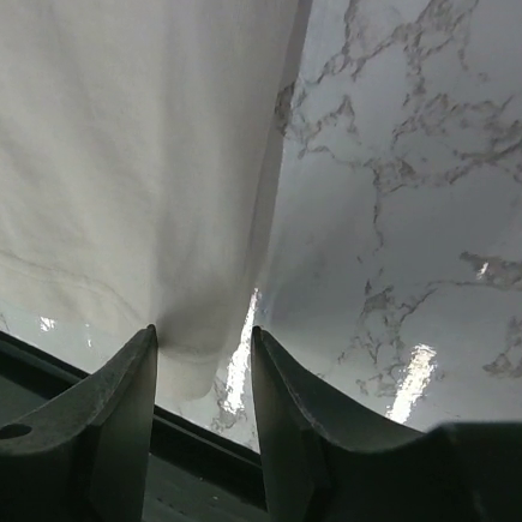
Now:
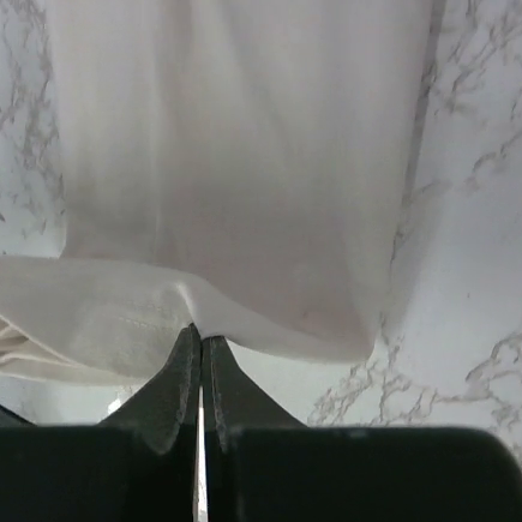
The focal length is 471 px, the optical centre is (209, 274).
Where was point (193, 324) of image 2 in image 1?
moved
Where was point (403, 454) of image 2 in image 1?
on the gripper
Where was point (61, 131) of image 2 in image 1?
out of view
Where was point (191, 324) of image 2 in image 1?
moved
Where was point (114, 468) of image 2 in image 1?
on the gripper
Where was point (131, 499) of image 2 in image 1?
on the gripper
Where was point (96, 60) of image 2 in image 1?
out of view
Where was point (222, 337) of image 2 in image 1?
on the gripper
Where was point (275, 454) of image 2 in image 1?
on the gripper
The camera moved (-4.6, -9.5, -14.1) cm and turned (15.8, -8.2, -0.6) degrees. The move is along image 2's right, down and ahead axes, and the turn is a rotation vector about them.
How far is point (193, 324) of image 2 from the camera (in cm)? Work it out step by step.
Match in image 1: it moved, so can't triangulate
Depth ≈ 14.6 cm
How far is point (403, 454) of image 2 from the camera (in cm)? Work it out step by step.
Match in image 1: it moves with the camera, so can't triangulate
Depth ≈ 3.3 cm
